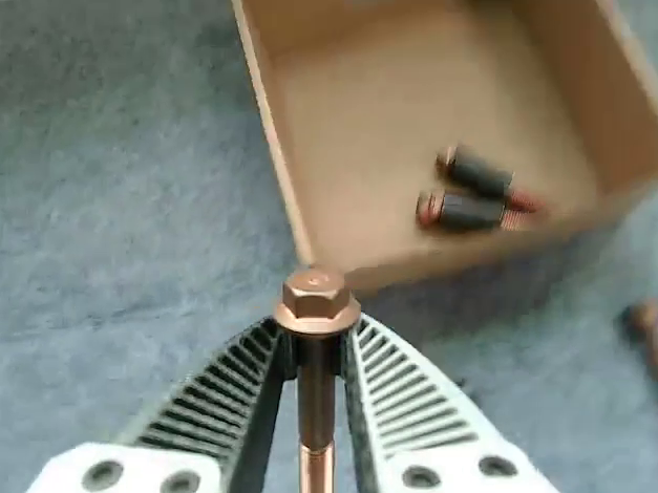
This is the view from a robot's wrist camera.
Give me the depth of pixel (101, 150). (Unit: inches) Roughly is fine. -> 13
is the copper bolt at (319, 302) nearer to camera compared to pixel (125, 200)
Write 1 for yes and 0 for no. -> 1
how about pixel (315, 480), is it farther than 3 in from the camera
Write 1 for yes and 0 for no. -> 1
